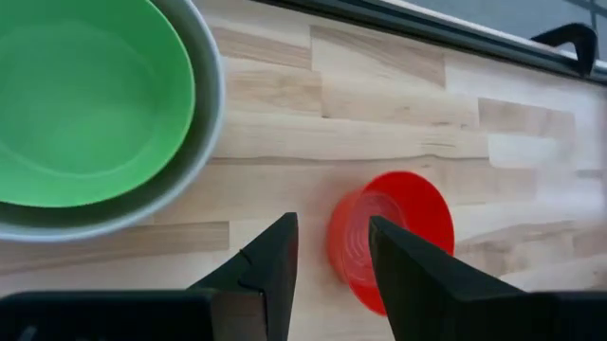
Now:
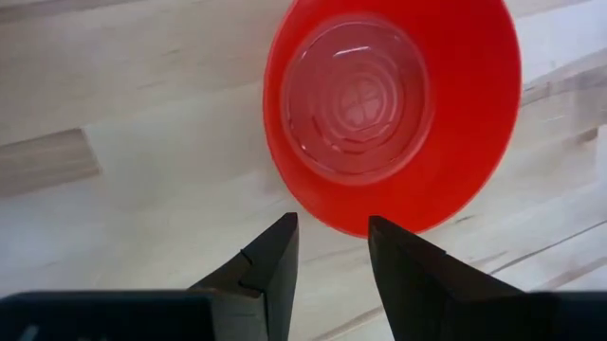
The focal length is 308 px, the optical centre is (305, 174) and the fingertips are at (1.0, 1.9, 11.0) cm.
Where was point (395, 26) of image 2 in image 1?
[392, 199]
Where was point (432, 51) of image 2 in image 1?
[409, 216]
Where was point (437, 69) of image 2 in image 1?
[411, 225]
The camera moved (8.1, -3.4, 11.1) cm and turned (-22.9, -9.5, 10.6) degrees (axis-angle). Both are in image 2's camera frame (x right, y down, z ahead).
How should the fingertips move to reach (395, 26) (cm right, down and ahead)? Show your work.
In image 1: (392, 199)
Lens distortion: small
Without the rotation = (392, 199) rotated by (22.9, 9.5, -10.6) degrees = (450, 46)
Shift in x = 450 − 395 = 55 px
Pixels from centre = 450 − 305 = 145 px
Depth = (focal length × move right − pixels from centre × move ahead) / shift = (308 × 8.1 − 145 × 11.1) / 55 = (2494.8 − 1609.5) / 55 = 885.3 / 55 = 16.1 cm
Right of the camera = (x − centre x) × depth / focal length = (395 − 305) × 16.1 / 308 = 4.7 cm
Down from the camera = (y − centre y) × depth / focal length = (26 − 174) × 16.1 / 308 = -7.7 cm
Offset = (right, down, depth) − fingertips = (4.7, -7.7, 16.1) − (1.0, 1.9, 11.0) = (3.7, -9.6, 5.1) cm
Between the fingers? no
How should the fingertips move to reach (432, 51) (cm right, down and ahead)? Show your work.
In image 1: (409, 216)
Lens distortion: small
Without the rotation = (409, 216) rotated by (22.9, 9.5, -10.6) degrees = (471, 61)
Shift in x = 471 − 432 = 39 px
Pixels from centre = 471 − 305 = 166 px
Depth = (focal length × move right − pixels from centre × move ahead) / shift = (308 × 8.1 − 166 × 11.1) / 39 = (2494.8 − 1842.6) / 39 = 652.2 / 39 = 16.7 cm
Right of the camera = (x − centre x) × depth / focal length = (432 − 305) × 16.7 / 308 = 6.9 cm
Down from the camera = (y − centre y) × depth / focal length = (51 − 174) × 16.7 / 308 = -6.7 cm
Offset = (right, down, depth) − fingertips = (6.9, -6.7, 16.7) − (1.0, 1.9, 11.0) = (5.9, -8.6, 5.7) cm
Between the fingers? no
